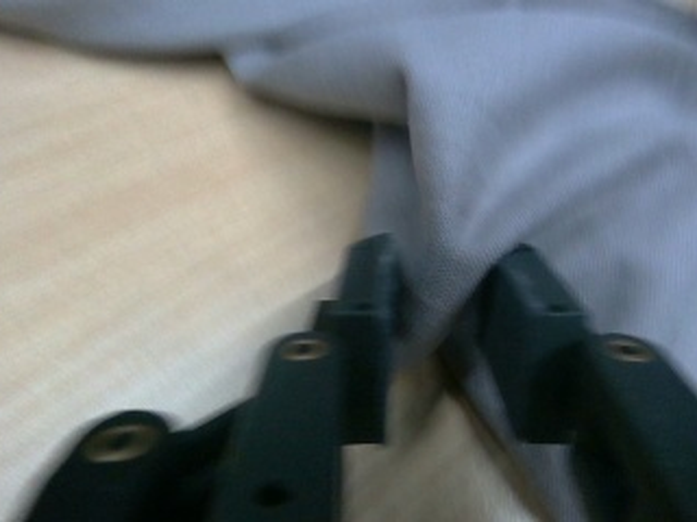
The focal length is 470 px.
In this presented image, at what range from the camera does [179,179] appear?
0.490 feet

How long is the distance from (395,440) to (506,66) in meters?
0.105

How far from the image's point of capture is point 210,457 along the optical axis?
0.066 metres

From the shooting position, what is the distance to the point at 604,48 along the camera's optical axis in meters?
0.149

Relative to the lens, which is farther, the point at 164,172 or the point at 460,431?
the point at 164,172

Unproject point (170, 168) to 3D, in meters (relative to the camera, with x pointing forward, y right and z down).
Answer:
(0.152, -0.054, -0.029)

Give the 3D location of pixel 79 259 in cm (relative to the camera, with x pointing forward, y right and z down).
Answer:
(13.7, -7.3, 0.0)

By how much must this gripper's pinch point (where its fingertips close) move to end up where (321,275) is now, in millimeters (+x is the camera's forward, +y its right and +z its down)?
(18, -28, -4)

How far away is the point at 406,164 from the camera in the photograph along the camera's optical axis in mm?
123

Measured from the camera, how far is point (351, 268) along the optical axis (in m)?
0.090

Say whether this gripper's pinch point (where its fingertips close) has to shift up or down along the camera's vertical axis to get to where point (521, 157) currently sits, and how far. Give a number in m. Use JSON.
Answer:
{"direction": "up", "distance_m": 0.034}

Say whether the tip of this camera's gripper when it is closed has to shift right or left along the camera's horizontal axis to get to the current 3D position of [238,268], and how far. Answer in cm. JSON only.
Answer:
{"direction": "left", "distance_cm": 5.0}

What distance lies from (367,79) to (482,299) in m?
0.073

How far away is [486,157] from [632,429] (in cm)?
7.3

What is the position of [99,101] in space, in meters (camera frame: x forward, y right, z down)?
(0.168, -0.084, -0.054)

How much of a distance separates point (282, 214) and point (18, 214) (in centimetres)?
7.6

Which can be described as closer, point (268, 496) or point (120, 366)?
point (268, 496)

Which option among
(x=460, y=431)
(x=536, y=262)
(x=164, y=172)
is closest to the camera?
(x=536, y=262)

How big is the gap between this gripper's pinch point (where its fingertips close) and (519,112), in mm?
55

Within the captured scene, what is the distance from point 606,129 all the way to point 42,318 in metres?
0.166

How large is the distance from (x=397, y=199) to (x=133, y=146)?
0.301 ft

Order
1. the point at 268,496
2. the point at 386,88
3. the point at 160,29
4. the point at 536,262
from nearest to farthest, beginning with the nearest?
the point at 268,496, the point at 536,262, the point at 386,88, the point at 160,29

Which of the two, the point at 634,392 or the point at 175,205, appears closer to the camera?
the point at 634,392

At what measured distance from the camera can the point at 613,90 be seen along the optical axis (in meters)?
0.149

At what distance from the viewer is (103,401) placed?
0.117 meters

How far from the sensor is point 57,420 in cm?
11.6

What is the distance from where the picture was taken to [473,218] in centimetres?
9.8
